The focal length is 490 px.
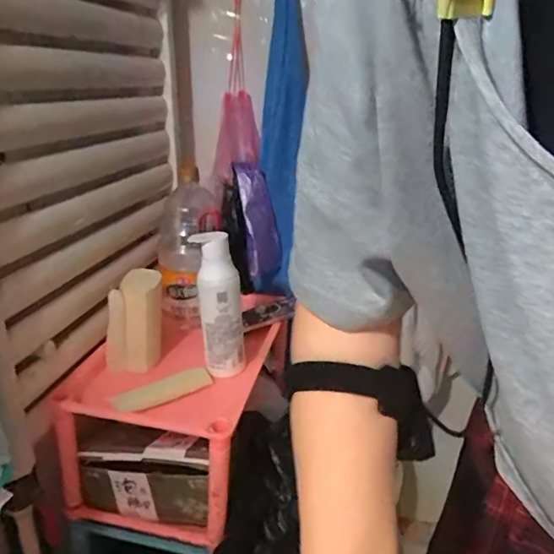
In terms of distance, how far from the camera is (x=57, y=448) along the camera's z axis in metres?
0.696

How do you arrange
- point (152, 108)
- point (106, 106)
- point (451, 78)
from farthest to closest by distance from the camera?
point (152, 108) → point (106, 106) → point (451, 78)

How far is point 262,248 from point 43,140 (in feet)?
1.514

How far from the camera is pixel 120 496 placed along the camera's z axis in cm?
75.5

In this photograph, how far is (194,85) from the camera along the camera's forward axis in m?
1.149

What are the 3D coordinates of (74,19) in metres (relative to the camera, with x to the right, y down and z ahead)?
(-0.371, -0.473, 0.906)

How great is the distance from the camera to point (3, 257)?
0.599 m

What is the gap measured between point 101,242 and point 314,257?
575 mm

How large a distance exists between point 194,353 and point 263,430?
0.184m

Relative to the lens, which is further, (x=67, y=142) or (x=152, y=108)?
(x=152, y=108)

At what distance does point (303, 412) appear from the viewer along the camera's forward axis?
0.339 m

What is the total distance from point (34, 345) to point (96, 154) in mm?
322

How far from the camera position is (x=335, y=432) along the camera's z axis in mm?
324

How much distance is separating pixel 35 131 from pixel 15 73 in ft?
0.238

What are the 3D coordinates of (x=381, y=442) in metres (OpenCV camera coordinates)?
(0.070, 0.111, 0.330)

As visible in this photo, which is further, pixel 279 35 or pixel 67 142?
pixel 279 35

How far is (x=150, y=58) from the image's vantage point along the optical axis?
101.5cm

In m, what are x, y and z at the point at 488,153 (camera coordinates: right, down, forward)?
(0.088, -0.052, 0.206)

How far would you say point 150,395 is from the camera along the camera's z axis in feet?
2.422

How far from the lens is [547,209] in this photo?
0.616 feet

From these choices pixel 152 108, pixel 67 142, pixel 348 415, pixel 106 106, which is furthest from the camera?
pixel 152 108

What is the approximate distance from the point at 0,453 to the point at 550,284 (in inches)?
21.54

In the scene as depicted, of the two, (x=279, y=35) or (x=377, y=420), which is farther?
(x=279, y=35)
